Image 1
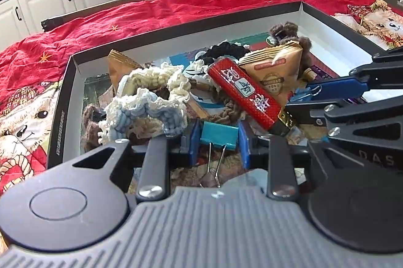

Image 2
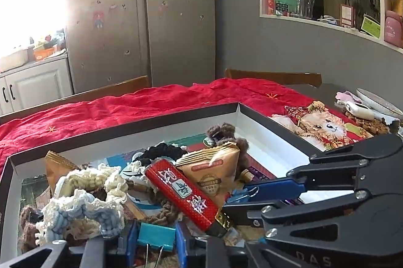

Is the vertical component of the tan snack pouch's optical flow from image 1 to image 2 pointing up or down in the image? Down
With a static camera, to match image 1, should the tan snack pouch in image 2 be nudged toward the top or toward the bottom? Toward the top
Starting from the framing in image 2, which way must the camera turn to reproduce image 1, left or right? Left
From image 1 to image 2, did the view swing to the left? No
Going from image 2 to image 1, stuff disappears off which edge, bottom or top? Top
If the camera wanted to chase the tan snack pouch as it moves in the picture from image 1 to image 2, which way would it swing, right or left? Left
